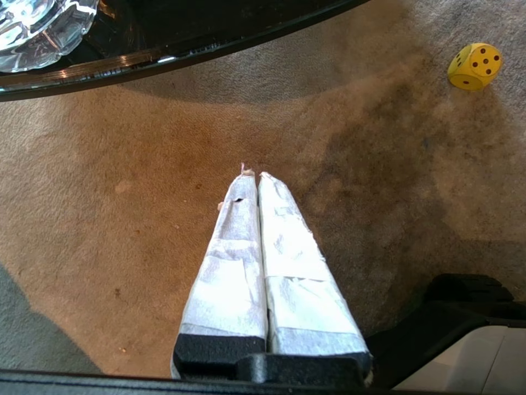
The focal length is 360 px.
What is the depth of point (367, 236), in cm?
59.0
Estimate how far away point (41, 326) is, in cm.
60.4
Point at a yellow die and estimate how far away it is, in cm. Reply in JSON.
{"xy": [476, 65], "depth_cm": 52.8}
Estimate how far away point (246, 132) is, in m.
0.590
